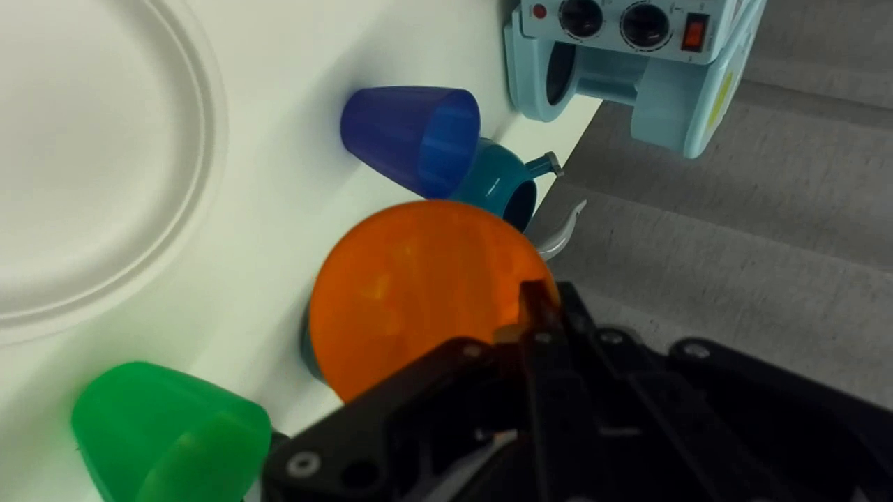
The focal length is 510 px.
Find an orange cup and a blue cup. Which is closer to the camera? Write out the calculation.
Orange cup: at (426, 270), depth ≈ 17.8 cm
Blue cup: at (410, 126), depth ≈ 32.5 cm
Depths: 17.8 < 32.5
Answer: orange cup
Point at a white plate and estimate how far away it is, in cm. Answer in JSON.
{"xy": [113, 105], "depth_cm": 23.5}
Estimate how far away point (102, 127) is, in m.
0.234
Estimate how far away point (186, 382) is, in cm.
27.2
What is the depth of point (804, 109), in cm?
109.8
